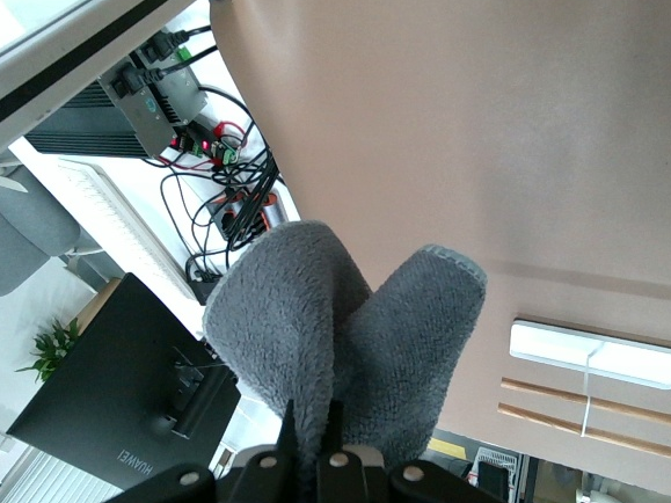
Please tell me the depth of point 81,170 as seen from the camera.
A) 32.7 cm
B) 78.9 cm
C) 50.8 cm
B
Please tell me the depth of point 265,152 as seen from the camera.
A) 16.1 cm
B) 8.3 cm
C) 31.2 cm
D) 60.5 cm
D
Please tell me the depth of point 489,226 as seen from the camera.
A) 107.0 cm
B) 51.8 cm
B
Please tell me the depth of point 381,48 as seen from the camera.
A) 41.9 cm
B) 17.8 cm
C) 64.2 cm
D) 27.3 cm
A
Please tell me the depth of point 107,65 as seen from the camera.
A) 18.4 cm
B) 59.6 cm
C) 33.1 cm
C
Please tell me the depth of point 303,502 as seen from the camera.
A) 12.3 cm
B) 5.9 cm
A
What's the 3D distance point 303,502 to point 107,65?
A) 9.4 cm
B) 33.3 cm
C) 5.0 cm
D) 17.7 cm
B
